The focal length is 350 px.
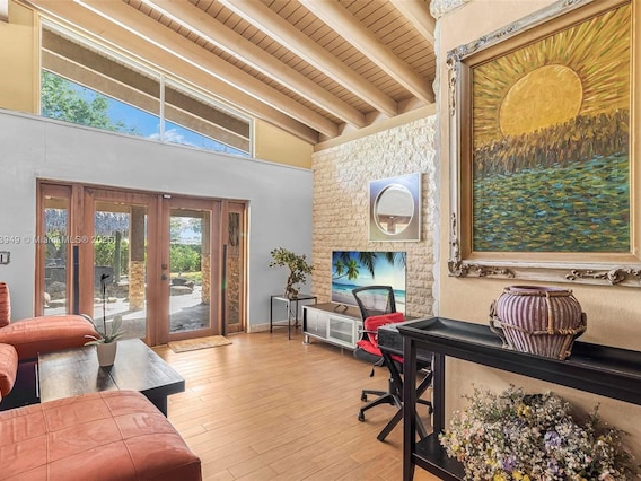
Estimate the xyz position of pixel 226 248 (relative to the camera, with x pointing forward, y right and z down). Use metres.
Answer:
(5.17, -1.38, 0.12)

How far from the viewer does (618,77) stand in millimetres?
1317

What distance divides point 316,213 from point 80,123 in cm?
330

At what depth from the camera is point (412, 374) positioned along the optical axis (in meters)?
1.65

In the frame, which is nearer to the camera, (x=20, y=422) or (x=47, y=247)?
(x=20, y=422)

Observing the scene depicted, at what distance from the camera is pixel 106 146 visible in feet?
13.6

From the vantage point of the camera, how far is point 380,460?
2153mm

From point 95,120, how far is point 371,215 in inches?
139

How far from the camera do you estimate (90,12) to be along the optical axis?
12.6 ft

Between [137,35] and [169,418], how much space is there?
4041 mm

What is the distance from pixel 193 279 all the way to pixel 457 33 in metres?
4.29

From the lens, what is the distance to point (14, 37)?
3.69m

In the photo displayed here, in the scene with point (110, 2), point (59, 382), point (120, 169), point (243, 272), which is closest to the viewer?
point (59, 382)

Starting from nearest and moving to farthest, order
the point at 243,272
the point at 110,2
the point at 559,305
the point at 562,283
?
the point at 559,305 → the point at 562,283 → the point at 110,2 → the point at 243,272

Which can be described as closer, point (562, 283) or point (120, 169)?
point (562, 283)

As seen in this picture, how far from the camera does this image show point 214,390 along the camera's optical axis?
3.19m

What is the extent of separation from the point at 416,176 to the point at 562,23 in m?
2.69

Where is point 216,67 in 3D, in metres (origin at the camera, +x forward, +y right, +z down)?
(4.26, -1.26, -2.10)

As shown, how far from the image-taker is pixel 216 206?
5.10m

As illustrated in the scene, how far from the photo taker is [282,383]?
3331mm

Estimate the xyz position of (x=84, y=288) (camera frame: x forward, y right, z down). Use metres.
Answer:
(4.10, -2.72, 0.55)

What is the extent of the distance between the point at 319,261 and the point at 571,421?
14.5 feet

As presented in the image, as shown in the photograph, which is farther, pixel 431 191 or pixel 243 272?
pixel 243 272
